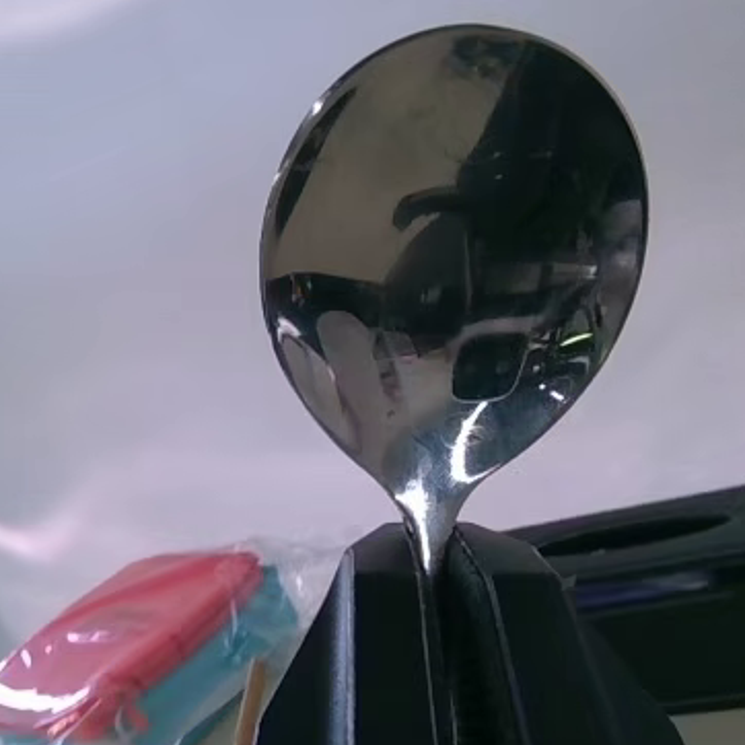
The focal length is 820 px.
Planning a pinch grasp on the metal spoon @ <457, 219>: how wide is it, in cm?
approximately 4.8 cm
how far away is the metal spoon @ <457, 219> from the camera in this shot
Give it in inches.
approximately 3.9 in
